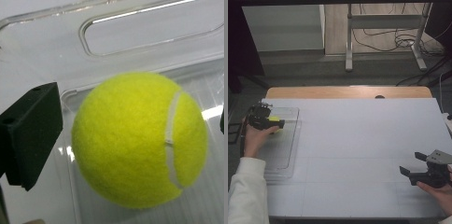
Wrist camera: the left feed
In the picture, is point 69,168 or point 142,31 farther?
point 142,31

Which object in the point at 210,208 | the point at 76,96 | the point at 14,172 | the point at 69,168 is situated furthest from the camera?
the point at 76,96

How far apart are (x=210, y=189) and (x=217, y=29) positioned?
0.124m

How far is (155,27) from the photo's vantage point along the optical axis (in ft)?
0.540

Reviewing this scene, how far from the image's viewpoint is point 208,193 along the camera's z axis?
0.116 meters

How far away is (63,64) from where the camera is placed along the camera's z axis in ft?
0.537

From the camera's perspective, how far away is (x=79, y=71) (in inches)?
6.33

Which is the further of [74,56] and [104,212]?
[74,56]

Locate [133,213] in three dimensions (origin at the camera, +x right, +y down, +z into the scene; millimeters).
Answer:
(13, 61, 121)

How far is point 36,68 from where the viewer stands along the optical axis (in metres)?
0.165

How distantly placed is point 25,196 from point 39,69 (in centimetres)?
9.3

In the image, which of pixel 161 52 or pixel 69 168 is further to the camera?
pixel 161 52

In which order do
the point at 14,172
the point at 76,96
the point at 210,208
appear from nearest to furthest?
the point at 14,172
the point at 210,208
the point at 76,96

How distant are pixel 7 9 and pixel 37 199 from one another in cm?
17.0

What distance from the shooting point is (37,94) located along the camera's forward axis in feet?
0.282

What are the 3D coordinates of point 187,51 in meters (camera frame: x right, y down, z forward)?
(0.059, -0.047, 0.154)

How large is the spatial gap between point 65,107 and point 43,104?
7.1cm

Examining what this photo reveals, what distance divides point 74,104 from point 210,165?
0.103 m

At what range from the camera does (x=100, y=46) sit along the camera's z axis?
0.165m

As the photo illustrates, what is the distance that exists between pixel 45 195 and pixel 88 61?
10.1cm

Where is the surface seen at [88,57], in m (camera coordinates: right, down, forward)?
(-0.018, -0.044, 0.163)

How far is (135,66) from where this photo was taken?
15.5 centimetres

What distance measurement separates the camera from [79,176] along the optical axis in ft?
0.434
